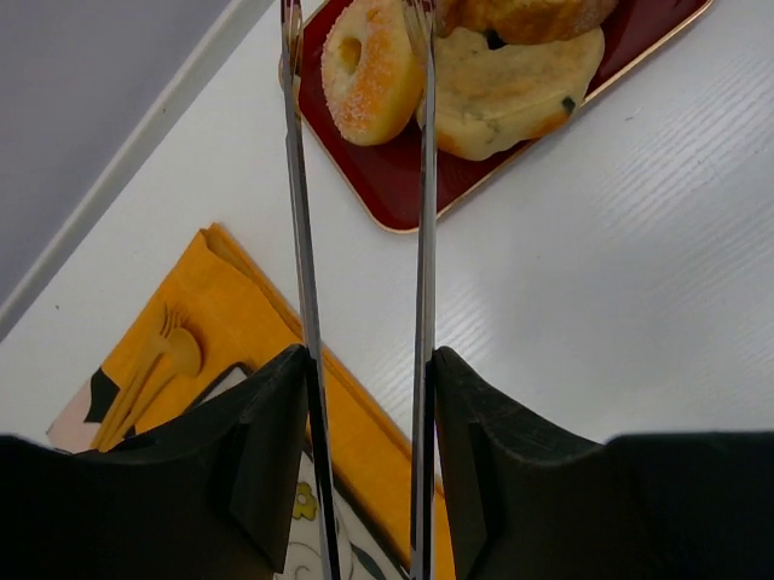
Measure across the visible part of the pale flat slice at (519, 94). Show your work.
Physical size ≈ 7.6 cm
Edges: (437, 94), (584, 94)
Apparent size = 584 − 437 = 147 px
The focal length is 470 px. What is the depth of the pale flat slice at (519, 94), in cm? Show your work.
Depth = focal length × physical size ÷ apparent size = 470 × 7.6 ÷ 147 = 24.3 cm
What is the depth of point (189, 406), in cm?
36.8
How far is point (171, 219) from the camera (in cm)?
39.6
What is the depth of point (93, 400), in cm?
43.3
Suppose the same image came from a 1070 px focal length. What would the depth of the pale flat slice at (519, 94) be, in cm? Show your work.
Depth = focal length × physical size ÷ apparent size = 1070 × 7.6 ÷ 147 = 55.3 cm
